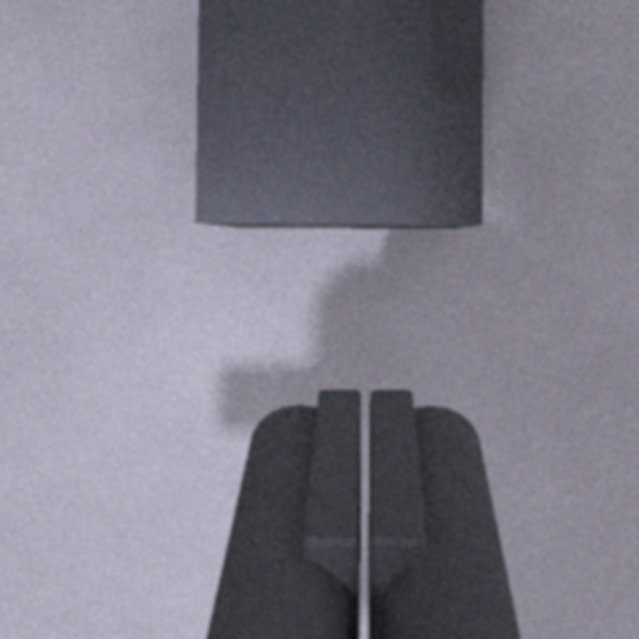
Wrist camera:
Question: Is the block on the gripper's line, within 0.05 m?
Answer: Yes

Question: Please estimate how far the block lies ahead of the gripper tips along its pointing axis. A rough figure will do. Tell me briefly.
Answer: 0.09 m from the fingertips.

